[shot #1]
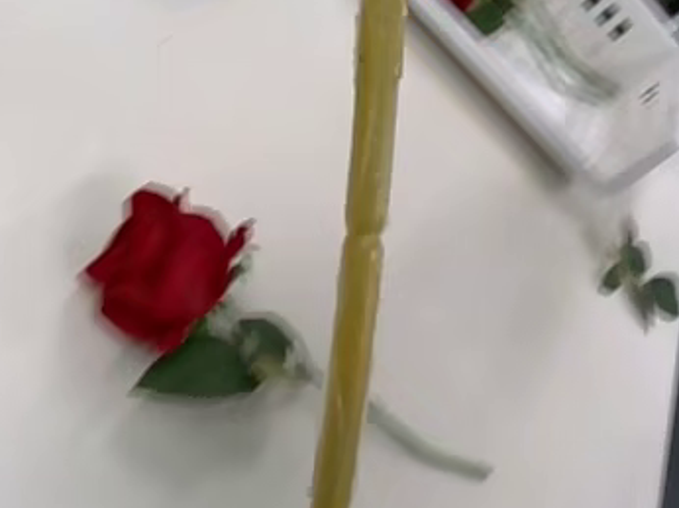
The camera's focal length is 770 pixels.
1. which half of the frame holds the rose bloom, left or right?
left
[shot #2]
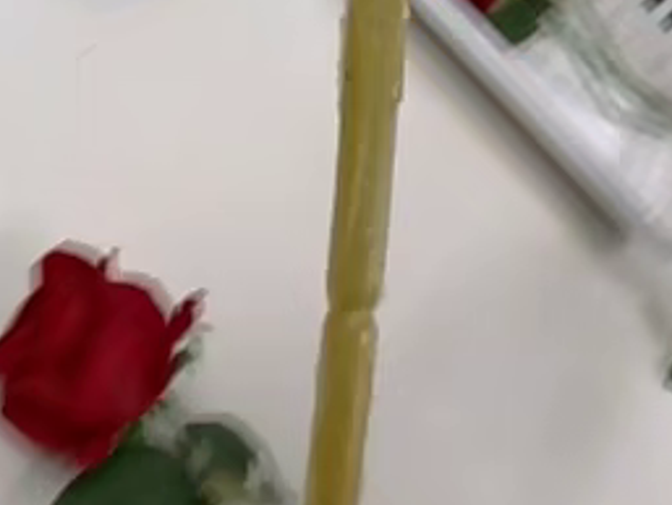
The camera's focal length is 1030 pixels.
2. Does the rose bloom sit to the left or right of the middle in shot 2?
left
